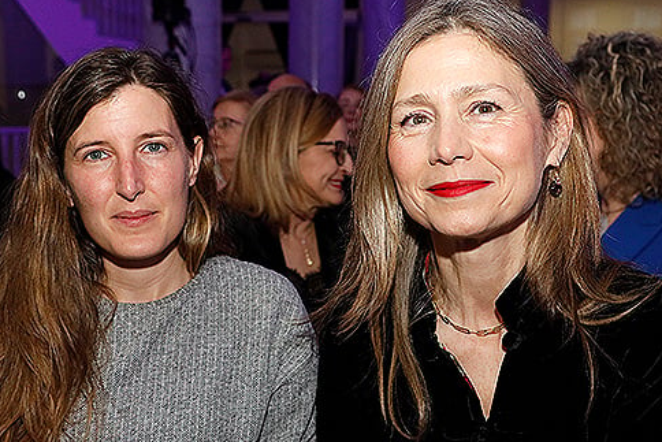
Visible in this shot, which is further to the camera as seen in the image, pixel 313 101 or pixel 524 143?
pixel 313 101

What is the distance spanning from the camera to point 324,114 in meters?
3.42

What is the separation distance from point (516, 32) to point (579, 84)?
1.02 m

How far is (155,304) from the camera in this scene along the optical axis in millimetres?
1838

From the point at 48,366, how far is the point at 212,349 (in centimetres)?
30

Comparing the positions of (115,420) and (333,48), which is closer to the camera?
(115,420)

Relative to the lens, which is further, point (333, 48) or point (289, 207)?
point (333, 48)

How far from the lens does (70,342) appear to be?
173 cm

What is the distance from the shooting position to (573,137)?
5.36 feet

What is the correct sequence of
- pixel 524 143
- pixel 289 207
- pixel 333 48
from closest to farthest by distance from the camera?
pixel 524 143
pixel 289 207
pixel 333 48

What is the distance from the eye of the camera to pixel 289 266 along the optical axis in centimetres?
336

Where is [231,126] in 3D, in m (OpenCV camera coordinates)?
(-0.46, -0.43, 4.35)

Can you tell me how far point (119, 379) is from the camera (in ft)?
5.74

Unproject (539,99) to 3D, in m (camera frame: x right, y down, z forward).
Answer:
(0.34, -0.20, 1.54)

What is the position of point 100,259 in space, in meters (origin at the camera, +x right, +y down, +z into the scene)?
(-0.46, 0.08, 1.88)

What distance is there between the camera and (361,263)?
1.75 meters

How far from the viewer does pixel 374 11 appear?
326 inches

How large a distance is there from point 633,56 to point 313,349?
1.21 m

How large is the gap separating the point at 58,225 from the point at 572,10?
44.4ft

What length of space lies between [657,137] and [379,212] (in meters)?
1.02

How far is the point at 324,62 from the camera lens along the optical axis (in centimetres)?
903

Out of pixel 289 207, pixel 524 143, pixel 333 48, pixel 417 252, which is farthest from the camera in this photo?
pixel 333 48

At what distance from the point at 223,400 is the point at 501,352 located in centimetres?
52
